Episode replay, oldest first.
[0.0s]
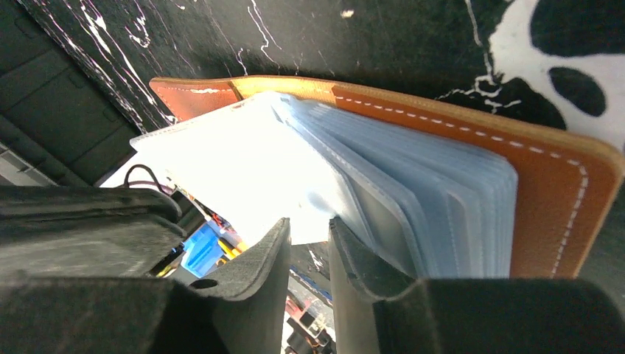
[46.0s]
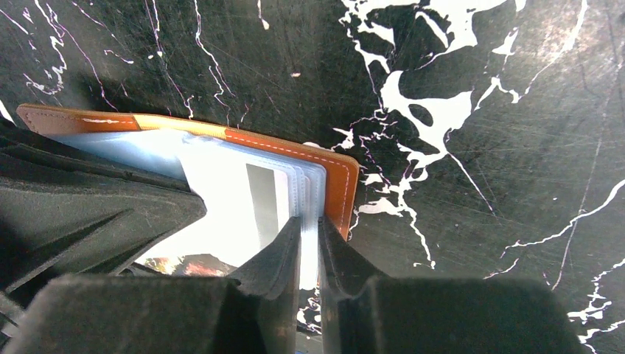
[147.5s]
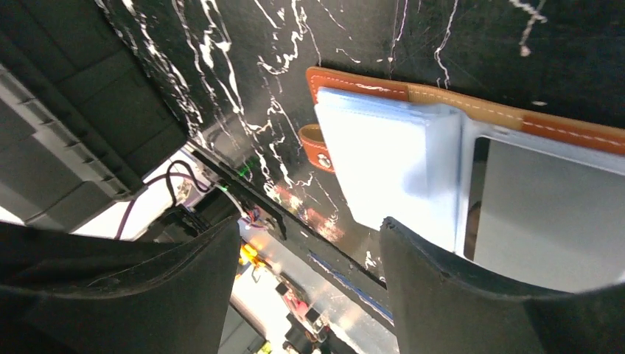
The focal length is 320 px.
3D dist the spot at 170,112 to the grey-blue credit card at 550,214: 42.9 cm
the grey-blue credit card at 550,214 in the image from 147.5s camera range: 11.6 cm
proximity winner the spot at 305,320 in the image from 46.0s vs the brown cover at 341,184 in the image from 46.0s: The brown cover at 341,184 in the image from 46.0s
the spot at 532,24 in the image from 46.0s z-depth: 7.6 cm
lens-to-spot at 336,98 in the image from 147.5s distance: 14.6 cm
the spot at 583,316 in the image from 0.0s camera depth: 3.1 cm
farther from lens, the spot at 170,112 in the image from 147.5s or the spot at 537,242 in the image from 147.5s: The spot at 170,112 in the image from 147.5s
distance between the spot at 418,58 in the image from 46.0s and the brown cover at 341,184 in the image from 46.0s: 5.7 cm
